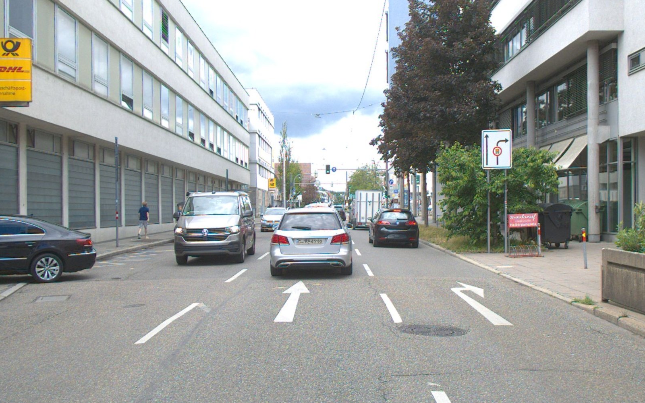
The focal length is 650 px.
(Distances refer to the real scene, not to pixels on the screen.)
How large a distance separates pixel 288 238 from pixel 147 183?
2380 centimetres

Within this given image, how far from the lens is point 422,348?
7010 millimetres

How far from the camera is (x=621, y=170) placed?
892 inches

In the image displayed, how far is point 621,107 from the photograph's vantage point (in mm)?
22566

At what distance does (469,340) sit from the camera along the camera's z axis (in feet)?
24.5

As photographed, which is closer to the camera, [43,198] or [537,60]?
[43,198]

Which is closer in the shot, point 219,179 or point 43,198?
point 43,198

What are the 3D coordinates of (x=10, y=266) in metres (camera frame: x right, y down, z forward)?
(-6.59, 1.31, 13.98)

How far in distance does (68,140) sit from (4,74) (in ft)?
25.2

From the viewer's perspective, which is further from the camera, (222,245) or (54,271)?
(222,245)

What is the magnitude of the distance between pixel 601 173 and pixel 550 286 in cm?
1273

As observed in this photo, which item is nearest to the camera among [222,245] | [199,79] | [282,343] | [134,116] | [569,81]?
[282,343]

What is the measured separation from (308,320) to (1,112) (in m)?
14.1

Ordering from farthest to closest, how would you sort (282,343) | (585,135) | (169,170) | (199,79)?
(199,79), (169,170), (585,135), (282,343)

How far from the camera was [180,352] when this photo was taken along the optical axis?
6956mm

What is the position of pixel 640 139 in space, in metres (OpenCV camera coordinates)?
(11.24, -2.09, 22.62)

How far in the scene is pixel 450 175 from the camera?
21.5 metres

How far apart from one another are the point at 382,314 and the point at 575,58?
20.8 metres

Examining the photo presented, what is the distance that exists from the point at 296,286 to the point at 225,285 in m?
1.46

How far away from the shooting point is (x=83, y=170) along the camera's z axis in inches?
1056

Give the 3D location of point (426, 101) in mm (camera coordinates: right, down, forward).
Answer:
(4710, -4334, 29494)

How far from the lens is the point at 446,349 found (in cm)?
694

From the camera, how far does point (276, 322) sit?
859 centimetres
